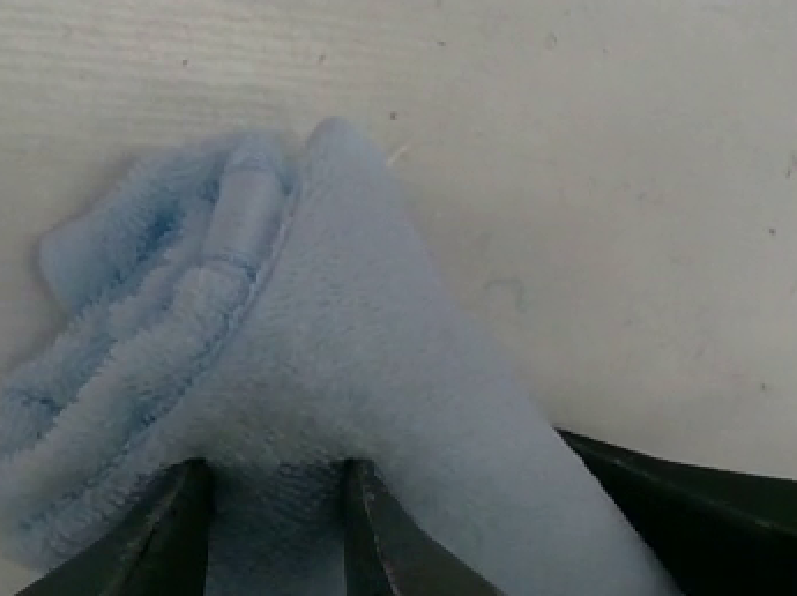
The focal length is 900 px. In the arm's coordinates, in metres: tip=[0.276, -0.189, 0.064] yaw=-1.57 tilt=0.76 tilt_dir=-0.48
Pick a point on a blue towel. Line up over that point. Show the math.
Blue towel: pixel (262, 329)
Where the gripper would land: (270, 469)
Offset right in the picture ~ -0.001 m
Offset up in the picture ~ 0.024 m
Picture right, in the arm's axes = (cos(yaw), sin(yaw)) = (cos(-1.57), sin(-1.57)) = (0.001, -1.000)
Picture up, in the arm's axes = (-sin(yaw), cos(yaw)) = (1.000, 0.001)
Move = offset right * picture right + offset up * picture up = -0.001 * (0.001, -1.000) + 0.024 * (1.000, 0.001) = (0.024, 0.001) m
New position = tip + move = (0.276, -0.189) + (0.024, 0.001) = (0.300, -0.188) m
Distance to move = sqrt(0.024**2 + 0.001**2) = 0.024 m
Lined up to begin with (within 0.02 m)? 0.024 >= 0.02, so no
